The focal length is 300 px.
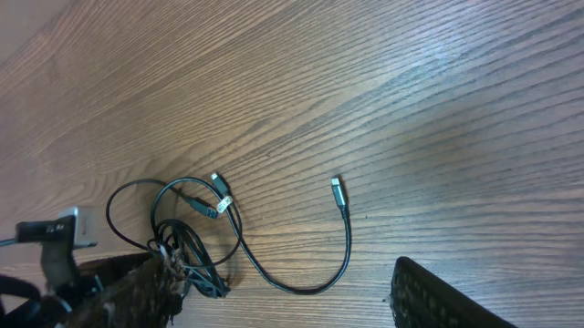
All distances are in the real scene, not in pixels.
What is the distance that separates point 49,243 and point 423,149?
364 mm

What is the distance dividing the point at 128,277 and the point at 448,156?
251 mm

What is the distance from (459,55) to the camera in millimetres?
234

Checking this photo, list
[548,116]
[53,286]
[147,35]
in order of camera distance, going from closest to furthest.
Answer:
1. [548,116]
2. [53,286]
3. [147,35]

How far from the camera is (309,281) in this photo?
0.331m

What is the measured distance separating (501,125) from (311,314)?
10.61 inches

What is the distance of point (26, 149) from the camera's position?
0.554 meters

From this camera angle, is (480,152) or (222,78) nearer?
(480,152)

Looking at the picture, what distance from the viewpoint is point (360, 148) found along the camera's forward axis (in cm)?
28.1

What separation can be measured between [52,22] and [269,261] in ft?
1.614

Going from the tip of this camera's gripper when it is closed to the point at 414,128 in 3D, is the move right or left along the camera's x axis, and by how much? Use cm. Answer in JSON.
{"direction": "right", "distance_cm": 11.0}

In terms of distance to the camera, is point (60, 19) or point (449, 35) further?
point (60, 19)

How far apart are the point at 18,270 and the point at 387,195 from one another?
0.822m

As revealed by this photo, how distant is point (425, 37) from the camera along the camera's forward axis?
24.3 cm

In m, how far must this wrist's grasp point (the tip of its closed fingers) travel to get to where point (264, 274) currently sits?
0.279

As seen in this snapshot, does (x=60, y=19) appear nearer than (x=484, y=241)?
No

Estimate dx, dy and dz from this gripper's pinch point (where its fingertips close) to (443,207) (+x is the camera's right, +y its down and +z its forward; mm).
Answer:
(136, 4, 163)

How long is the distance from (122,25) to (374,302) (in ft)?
1.502

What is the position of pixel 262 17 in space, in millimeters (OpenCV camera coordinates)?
(-28, -149, 302)

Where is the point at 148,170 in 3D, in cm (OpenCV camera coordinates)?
(-19.8, 1.2, 41.5)

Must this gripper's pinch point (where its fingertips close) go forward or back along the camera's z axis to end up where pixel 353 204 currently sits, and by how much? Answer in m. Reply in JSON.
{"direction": "forward", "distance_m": 0.199}

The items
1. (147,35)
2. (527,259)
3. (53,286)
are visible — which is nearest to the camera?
(527,259)

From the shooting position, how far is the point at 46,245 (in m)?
0.287

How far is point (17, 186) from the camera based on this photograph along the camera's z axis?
59.3 centimetres

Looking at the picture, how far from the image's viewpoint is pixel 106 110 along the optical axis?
0.433 m

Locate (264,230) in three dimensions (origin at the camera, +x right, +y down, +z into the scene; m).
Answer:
(-0.029, 0.080, 0.346)

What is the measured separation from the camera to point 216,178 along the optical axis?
0.358m
